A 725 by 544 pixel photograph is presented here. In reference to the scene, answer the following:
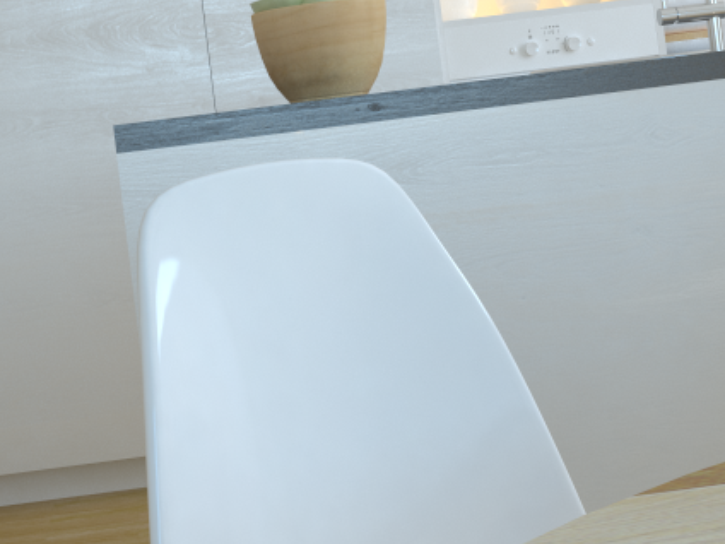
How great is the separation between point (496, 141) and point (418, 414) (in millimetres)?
933

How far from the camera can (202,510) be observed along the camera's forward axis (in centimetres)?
114

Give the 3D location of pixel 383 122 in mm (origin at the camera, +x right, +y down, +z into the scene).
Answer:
(30, -210, 2137)

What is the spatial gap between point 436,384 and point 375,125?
89 centimetres

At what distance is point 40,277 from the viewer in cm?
387

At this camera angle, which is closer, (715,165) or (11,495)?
(715,165)

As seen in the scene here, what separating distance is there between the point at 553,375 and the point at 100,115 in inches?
77.4

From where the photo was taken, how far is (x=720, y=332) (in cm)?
223

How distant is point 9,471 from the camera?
3.90 metres

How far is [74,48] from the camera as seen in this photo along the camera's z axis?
382 centimetres

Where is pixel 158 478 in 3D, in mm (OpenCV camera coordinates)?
(-149, 148, 1112)

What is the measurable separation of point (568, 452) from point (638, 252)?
30 centimetres

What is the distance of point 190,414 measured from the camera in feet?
3.78

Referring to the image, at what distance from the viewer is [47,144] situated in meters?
3.84

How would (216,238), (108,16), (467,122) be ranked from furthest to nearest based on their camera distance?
(108,16), (467,122), (216,238)

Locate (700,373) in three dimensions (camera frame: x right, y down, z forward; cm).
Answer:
(47, 14, 224)

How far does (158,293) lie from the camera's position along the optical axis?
1162 mm

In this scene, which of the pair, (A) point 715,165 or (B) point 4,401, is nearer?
(A) point 715,165

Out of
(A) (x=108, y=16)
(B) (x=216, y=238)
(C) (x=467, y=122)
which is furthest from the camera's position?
(A) (x=108, y=16)

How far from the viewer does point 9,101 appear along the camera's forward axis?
381 cm

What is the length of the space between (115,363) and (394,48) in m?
1.09

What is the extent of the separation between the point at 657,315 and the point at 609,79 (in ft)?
1.12

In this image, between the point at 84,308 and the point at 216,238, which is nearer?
the point at 216,238
